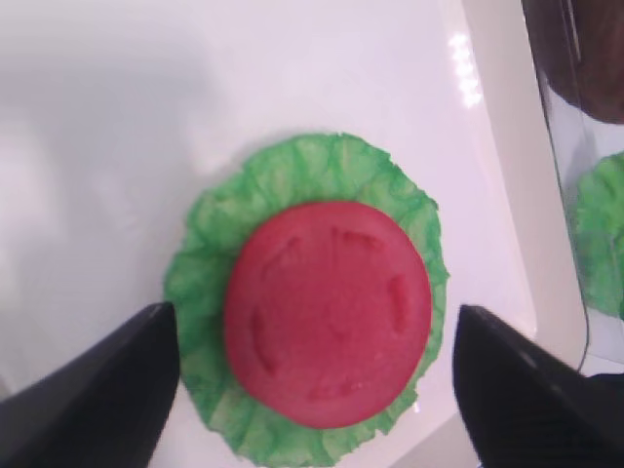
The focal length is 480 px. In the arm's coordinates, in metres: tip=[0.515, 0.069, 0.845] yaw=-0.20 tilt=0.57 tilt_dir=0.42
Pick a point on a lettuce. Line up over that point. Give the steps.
Lettuce: at (210, 293)
Spot straight below the gripper: (267, 296)
Gap right in the image ≈ -0.014 m
Gap up in the image ≈ -0.001 m
Image right, in the arm's axes = (cos(yaw), sin(yaw)) = (cos(-0.20), sin(-0.20)) = (0.980, -0.199)
Image up, in the arm's axes = (-sin(yaw), cos(yaw)) = (0.199, 0.980)
Move = gap right × image right + gap up × image up = -0.014 × (0.980, -0.199) + (-0.001) × (0.199, 0.980) = (-0.014, 0.002) m
Goal = tip + move = (0.515, 0.069) + (-0.014, 0.002) = (0.501, 0.071) m
Distance to move = √((-0.014)² + 0.002²) = 0.014 m
Lined up already (within 0.02 m)? 0.014 < 0.02, so yes
